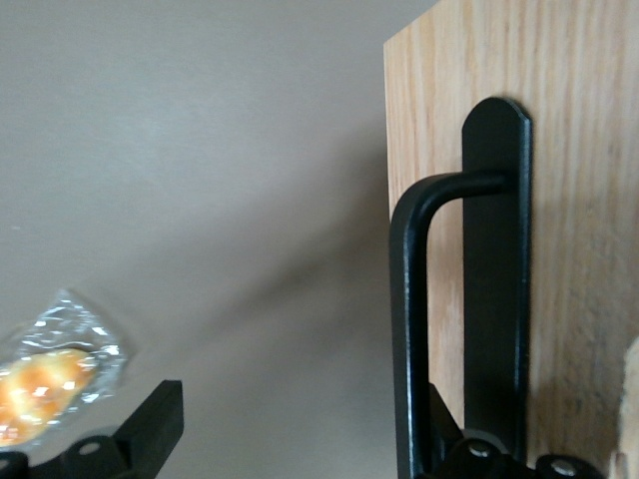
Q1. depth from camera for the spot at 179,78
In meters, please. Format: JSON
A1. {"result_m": 0.305}

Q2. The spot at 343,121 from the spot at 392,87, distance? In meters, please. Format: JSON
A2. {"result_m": 0.164}

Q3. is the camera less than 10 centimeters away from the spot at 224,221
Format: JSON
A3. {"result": false}

